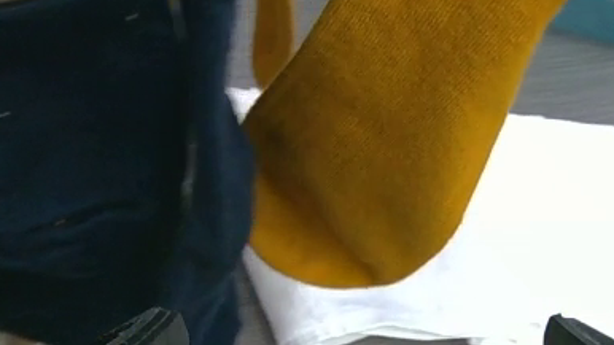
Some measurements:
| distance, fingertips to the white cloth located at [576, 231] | 0.382 meters |
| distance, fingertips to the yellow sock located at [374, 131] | 0.058 meters |
